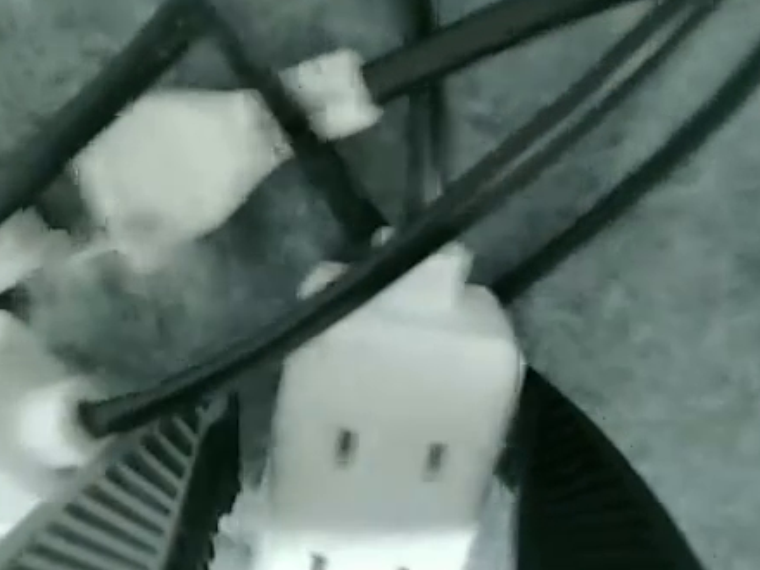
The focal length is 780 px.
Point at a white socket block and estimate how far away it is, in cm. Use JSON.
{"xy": [398, 401], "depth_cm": 9.6}
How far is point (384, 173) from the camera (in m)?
0.109
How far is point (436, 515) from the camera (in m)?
0.102
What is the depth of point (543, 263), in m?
0.110
